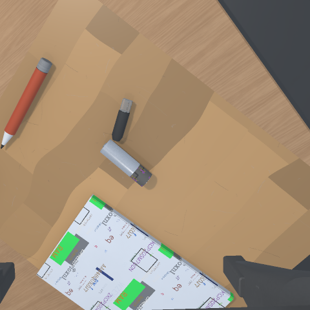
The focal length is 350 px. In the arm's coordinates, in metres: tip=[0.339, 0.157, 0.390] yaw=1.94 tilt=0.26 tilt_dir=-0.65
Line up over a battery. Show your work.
Battery: pixel (126, 163)
Going straight down, the gripper lands at: (168, 131)
Error right in the image: about -0.050 m
Error up in the image: about -0.036 m
Image right, in the arm's axes = (cos(yaw), sin(yaw)) = (cos(1.94), sin(1.94)) = (-0.361, 0.933)
Image up, in the arm's axes = (-sin(yaw), cos(yaw)) = (-0.933, -0.361)
Move = error right * image right + error up * image up = -0.050 * (-0.361, 0.933) + (-0.036) * (-0.933, -0.361) = (0.052, -0.034) m
New position = tip + move = (0.339, 0.157) + (0.052, -0.034) = (0.391, 0.123) m
Length of the move = sqrt(0.052^2 + (-0.034)^2) = 0.062 m
Lined up to begin with (within 0.02 m)? 0.062 >= 0.02, so no
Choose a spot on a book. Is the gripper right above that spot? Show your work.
Book: pixel (124, 267)
Going straight down, the gripper lands at: (168, 131)
Error right in the image: about -0.057 m
Error up in the image: about -0.192 m
Image right, in the arm's axes = (cos(yaw), sin(yaw)) = (cos(1.94), sin(1.94)) = (-0.361, 0.933)
Image up, in the arm's axes = (-sin(yaw), cos(yaw)) = (-0.933, -0.361)
Move = error right * image right + error up * image up = -0.057 * (-0.361, 0.933) + (-0.192) * (-0.933, -0.361) = (0.200, 0.016) m
New position = tip + move = (0.339, 0.157) + (0.200, 0.016) = (0.539, 0.173) m
Length of the move = sqrt(0.200^2 + 0.016^2) = 0.201 m
Lined up (within 0.02 m)? 0.201 >= 0.02, so no
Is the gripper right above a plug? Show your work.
Plug: pixel (121, 119)
Going straight down, the gripper lands at: (168, 131)
Error right in the image: about -0.056 m
Error up in the image: about 0.016 m
Image right, in the arm's axes = (cos(yaw), sin(yaw)) = (cos(1.94), sin(1.94)) = (-0.361, 0.933)
Image up, in the arm's axes = (-sin(yaw), cos(yaw)) = (-0.933, -0.361)
Move = error right * image right + error up * image up = -0.056 * (-0.361, 0.933) + 0.016 * (-0.933, -0.361) = (0.005, -0.058) m
New position = tip + move = (0.339, 0.157) + (0.005, -0.058) = (0.344, 0.099) m
Length of the move = sqrt(0.005^2 + (-0.058)^2) = 0.058 m
Lined up (within 0.02 m)? 0.058 >= 0.02, so no
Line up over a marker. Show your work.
Marker: pixel (26, 99)
Going straight down, the gripper lands at: (168, 131)
Error right in the image: about -0.179 m
Error up in the image: about 0.041 m
Image right, in the arm's axes = (cos(yaw), sin(yaw)) = (cos(1.94), sin(1.94)) = (-0.361, 0.933)
Image up, in the arm's axes = (-sin(yaw), cos(yaw)) = (-0.933, -0.361)
Move = error right * image right + error up * image up = -0.179 * (-0.361, 0.933) + 0.041 * (-0.933, -0.361) = (0.026, -0.182) m
New position = tip + move = (0.339, 0.157) + (0.026, -0.182) = (0.365, -0.025) m
Length of the move = sqrt(0.026^2 + (-0.182)^2) = 0.184 m
Lined up to begin with (within 0.02 m)? 0.184 >= 0.02, so no
